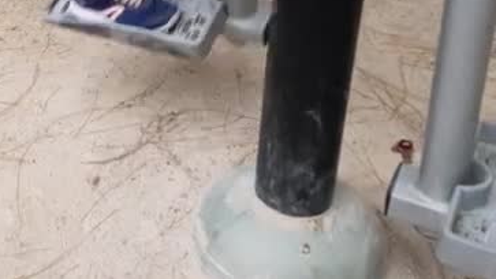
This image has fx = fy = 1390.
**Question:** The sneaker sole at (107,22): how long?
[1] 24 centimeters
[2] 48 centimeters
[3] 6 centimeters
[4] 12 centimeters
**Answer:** 1

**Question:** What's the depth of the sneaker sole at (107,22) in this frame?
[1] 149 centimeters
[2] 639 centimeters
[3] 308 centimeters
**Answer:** 3

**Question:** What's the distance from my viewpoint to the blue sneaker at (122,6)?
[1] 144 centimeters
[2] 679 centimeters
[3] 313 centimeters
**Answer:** 3

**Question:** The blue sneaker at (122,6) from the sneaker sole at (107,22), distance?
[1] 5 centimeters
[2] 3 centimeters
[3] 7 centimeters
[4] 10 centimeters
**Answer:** 3

